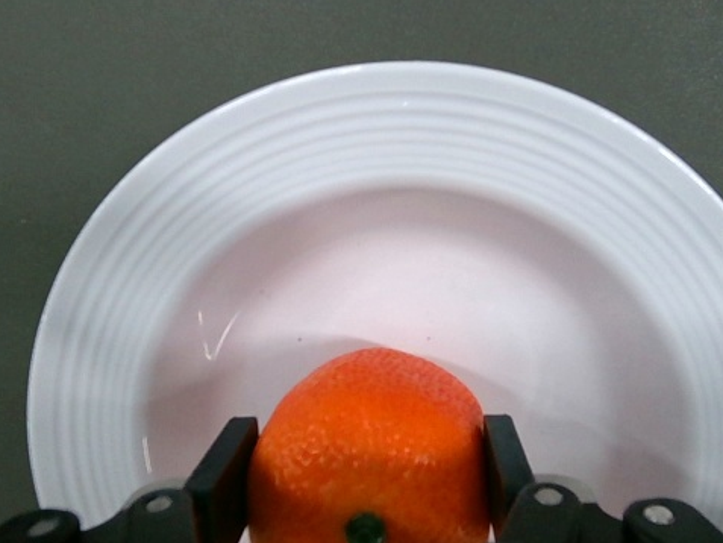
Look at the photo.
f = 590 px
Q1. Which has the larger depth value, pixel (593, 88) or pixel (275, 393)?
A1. pixel (275, 393)

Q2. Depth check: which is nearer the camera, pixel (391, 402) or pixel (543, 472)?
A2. pixel (391, 402)

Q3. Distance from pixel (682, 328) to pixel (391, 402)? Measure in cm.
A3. 8.2

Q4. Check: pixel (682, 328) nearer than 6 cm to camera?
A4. No.

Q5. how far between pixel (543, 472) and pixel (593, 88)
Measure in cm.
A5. 11.9

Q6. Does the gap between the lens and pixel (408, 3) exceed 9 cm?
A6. Yes.

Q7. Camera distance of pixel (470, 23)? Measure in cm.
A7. 16.7

